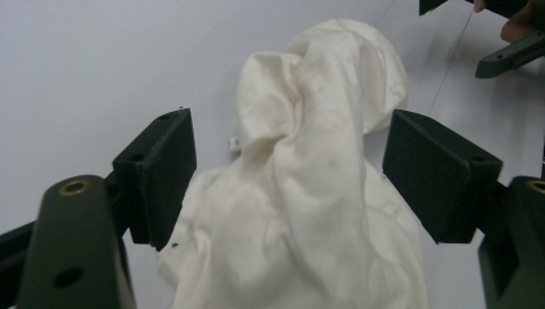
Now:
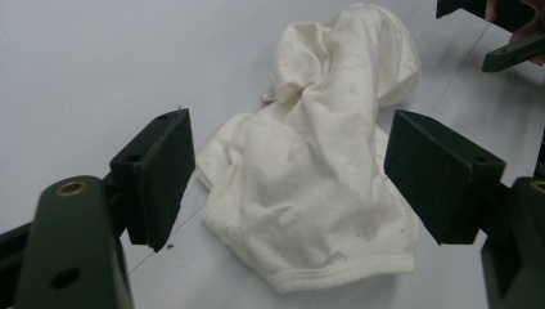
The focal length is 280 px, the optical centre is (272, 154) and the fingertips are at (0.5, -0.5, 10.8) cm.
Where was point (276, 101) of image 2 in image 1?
[245, 155]
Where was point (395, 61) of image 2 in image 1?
[379, 89]
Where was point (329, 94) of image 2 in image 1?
[305, 153]
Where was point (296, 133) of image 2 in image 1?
[270, 205]
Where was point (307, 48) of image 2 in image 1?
[274, 86]
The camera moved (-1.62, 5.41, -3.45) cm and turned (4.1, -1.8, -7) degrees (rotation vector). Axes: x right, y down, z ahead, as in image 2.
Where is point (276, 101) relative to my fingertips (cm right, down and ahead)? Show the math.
In image 1: (245, 155)
Lens distortion: small
With the camera's turn undone = (245, 155) rotated by (-4.1, 1.8, 7) degrees = (253, 172)
Disparity in y = 172 - 101 = 71 px
Pixels from centre = 172 - 154 = 18 px
Depth = (focal length * move down - pixels from centre * move ahead) / disparity = (280 * 5.41 - 18 * (-3.45)) / 71 = (1514.8 - (-62.1)) / 71 = 1576.9 / 71 = 22.2 cm
Right of the camera = (x - centre x) * depth / focal length = (276 - 272) * 22.2 / 280 = 0.3 cm
Down from the camera = (y - centre y) * depth / focal length = (101 - 154) * 22.2 / 280 = -4.2 cm
From the fingertips = (right, down, depth) - fingertips = (0.3, -4.2, 22.2) - (0.5, -0.5, 10.8) = (-0.2, -3.7, 11.4) cm
Is that point where the fingertips would close? no
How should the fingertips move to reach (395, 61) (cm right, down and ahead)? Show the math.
In image 1: (379, 89)
Lens distortion: small
With the camera's turn undone = (379, 89) rotated by (-4.1, 1.8, 7) degrees = (394, 123)
Disparity in y = 123 - 61 = 62 px
Pixels from centre = 123 - 154 = -31 px
Depth = (focal length * move down - pixels from centre * move ahead) / disparity = (280 * 5.41 - (-31) * (-3.45)) / 62 = (1514.8 - 106.95) / 62 = 1407.85 / 62 = 22.7 cm
Right of the camera = (x - centre x) * depth / focal length = (395 - 272) * 22.7 / 280 = 10.0 cm
Down from the camera = (y - centre y) * depth / focal length = (61 - 154) * 22.7 / 280 = -7.5 cm
From the fingertips = (right, down, depth) - fingertips = (10.0, -7.5, 22.7) - (0.5, -0.5, 10.8) = (9.5, -7.0, 11.9) cm
Is that point where the fingertips would close? no
